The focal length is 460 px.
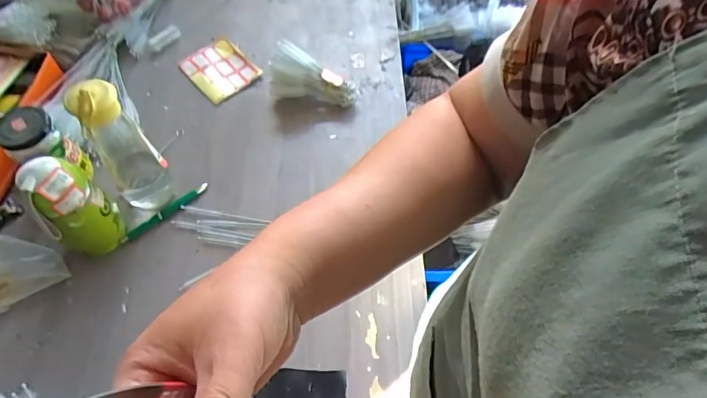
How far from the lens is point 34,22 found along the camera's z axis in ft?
2.43

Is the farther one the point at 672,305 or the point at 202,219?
the point at 202,219

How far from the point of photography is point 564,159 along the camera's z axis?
0.19m

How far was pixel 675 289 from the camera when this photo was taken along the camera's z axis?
0.13m

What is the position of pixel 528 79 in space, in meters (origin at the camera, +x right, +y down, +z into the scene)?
(0.099, -0.068, 0.262)

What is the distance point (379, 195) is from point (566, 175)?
0.393 feet

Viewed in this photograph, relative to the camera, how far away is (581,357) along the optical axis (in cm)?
14.4

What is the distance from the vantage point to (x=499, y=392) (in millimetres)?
183

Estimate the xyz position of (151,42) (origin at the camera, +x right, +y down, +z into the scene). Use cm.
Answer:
(-34.6, -26.9, 80.7)

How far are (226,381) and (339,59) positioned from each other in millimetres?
697

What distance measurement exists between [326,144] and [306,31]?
10.46 inches

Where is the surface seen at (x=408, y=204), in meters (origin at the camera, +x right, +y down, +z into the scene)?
(0.035, 0.003, 0.289)

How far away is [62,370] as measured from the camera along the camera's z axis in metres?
0.55

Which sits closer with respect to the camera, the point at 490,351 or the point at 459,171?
the point at 490,351

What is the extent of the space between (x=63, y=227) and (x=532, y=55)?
53.1cm

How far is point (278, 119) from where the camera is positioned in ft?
2.40

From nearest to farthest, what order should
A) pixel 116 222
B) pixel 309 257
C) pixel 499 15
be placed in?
pixel 309 257 → pixel 116 222 → pixel 499 15

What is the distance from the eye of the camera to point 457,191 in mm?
312

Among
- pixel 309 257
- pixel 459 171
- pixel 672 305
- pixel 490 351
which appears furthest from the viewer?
pixel 459 171

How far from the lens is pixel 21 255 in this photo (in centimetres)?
58.7

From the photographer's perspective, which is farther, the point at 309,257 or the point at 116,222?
the point at 116,222

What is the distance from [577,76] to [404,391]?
0.42 meters
